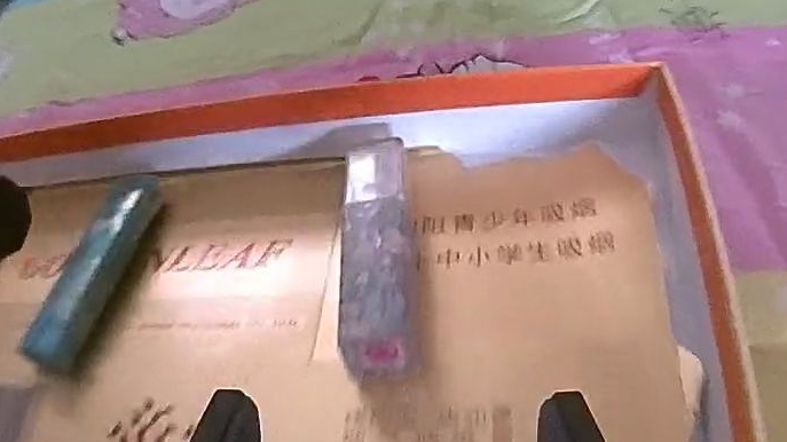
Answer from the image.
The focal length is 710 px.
For the floral bottle, the width is 2.2 cm.
The estimated distance from the tray at pixel (699, 231) to the floral bottle at pixel (378, 271) is 8.9 cm.
From the viewpoint of this photo, the floral bottle is 19.3 cm away.
